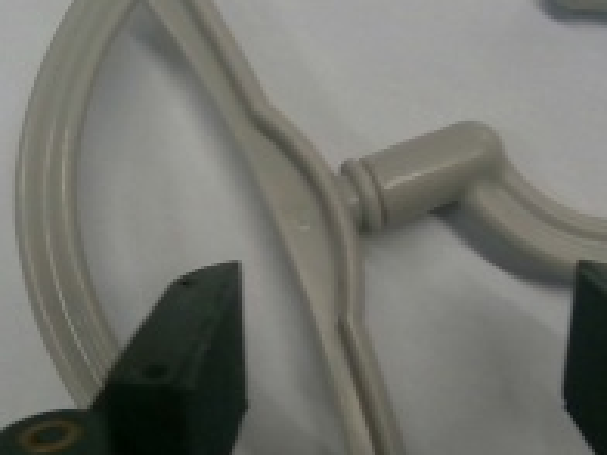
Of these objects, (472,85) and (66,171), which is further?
(472,85)

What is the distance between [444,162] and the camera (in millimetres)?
118

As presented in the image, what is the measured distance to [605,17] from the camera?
134 mm

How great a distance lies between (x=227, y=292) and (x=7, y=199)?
65mm

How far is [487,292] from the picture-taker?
4.81 inches

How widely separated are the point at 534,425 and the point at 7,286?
0.100m

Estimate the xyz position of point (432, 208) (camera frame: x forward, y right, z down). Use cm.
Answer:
(12.2, 2.4, -0.3)

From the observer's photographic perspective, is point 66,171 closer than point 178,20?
Yes

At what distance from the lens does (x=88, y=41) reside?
115mm

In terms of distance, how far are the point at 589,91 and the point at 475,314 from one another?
5.0cm

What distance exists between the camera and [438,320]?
0.121 metres

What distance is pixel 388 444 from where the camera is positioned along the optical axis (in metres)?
0.112

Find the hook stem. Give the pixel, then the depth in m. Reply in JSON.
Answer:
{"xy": [419, 168], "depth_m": 0.118}

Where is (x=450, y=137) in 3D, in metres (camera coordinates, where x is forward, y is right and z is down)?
(0.120, 0.026, -0.016)

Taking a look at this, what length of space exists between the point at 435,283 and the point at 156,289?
52 mm

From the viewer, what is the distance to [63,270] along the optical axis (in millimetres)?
103

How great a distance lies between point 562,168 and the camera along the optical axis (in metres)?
0.127

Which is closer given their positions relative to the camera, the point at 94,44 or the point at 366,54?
the point at 94,44
